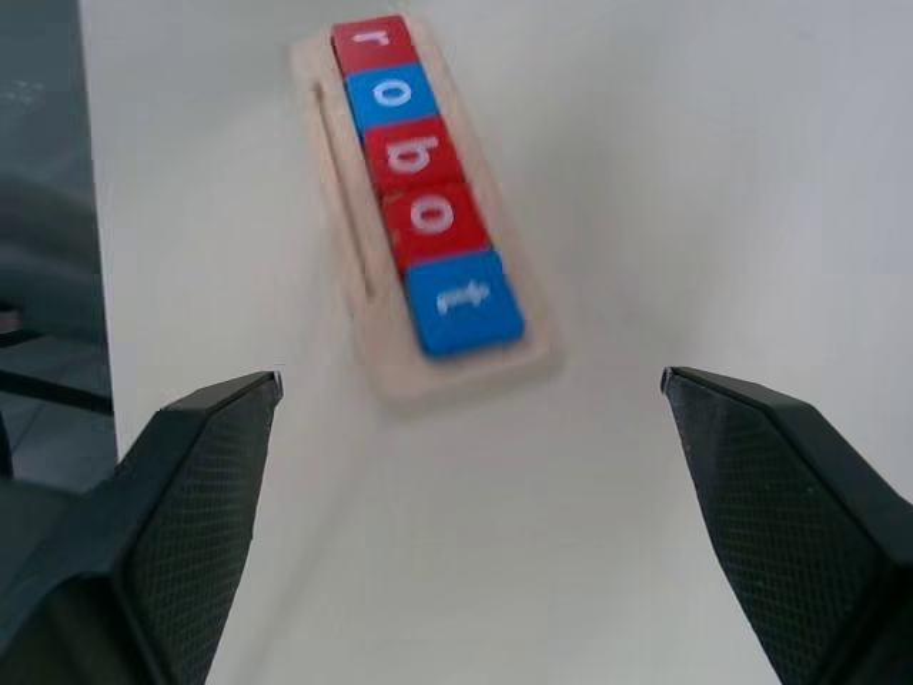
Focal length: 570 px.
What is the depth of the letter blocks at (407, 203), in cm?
21.2
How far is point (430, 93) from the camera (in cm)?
22.8
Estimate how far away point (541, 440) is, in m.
0.173
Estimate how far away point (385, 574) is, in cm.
16.1
